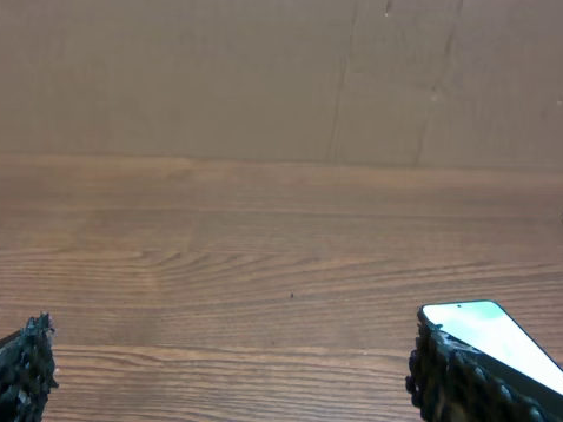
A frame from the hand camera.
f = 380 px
### From the tips of the fingers, how far is it to the phone at x=502, y=337? (in centimetres) Answer in a sentence.
The gap from the gripper tips to the phone at x=502, y=337 is around 31.1cm.

